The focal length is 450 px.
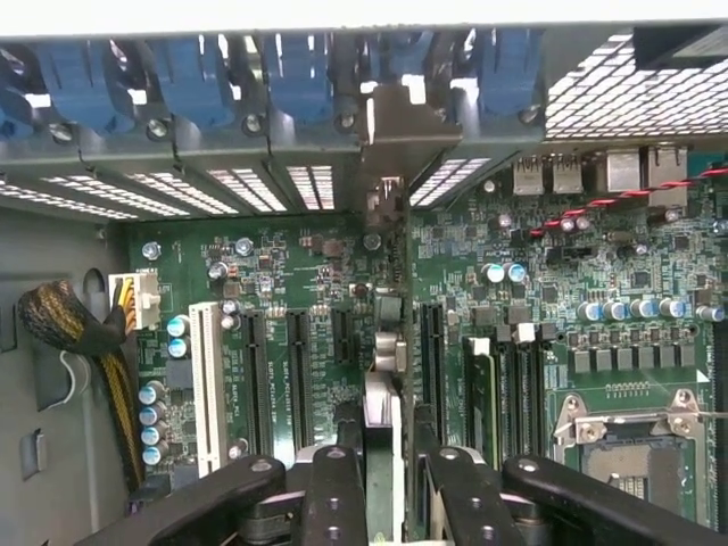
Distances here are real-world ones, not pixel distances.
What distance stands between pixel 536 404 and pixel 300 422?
110 mm

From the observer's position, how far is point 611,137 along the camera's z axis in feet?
0.571

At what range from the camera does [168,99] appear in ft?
0.278

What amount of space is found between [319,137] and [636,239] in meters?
0.184

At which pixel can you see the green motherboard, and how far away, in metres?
[306,286], 0.206 metres

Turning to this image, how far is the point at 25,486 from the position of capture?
142 millimetres

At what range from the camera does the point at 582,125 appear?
157 mm

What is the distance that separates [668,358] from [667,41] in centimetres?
18.0

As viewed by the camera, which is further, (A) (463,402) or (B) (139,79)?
(A) (463,402)

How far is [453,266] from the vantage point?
209 millimetres

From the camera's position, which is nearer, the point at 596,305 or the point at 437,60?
the point at 437,60

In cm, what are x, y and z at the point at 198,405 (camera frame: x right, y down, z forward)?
(-7.1, 5.5, 19.1)

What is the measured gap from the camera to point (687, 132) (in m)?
0.174

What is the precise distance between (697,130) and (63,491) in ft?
0.898

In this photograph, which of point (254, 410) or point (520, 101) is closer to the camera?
point (520, 101)

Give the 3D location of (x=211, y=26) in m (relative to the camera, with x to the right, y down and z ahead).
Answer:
(-0.019, -0.032, 0.057)

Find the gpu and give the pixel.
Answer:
(385,340)

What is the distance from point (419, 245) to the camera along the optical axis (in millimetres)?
209

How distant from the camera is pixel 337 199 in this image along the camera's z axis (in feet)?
0.555
